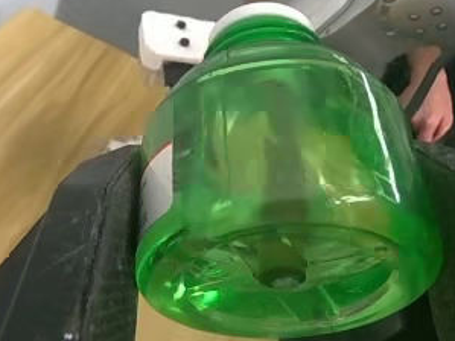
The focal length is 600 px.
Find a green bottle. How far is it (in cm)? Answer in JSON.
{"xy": [286, 226], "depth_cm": 7.1}
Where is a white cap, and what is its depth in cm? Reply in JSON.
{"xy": [256, 8], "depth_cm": 11.1}
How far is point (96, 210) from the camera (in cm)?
7.4
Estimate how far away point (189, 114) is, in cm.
8.5
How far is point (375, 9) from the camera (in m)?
0.298
